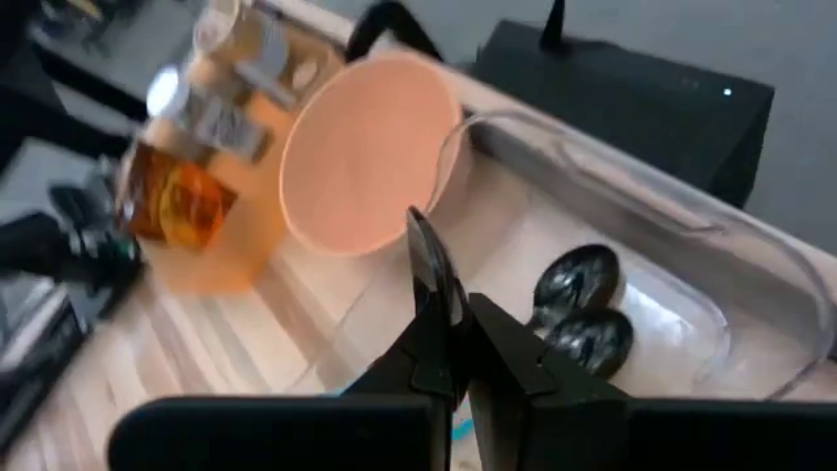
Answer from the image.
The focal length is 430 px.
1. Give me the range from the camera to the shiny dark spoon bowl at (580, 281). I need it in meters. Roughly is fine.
0.24 meters.
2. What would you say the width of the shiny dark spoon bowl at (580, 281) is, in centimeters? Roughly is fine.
3 centimeters.
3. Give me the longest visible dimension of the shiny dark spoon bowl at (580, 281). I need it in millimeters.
52 millimeters.
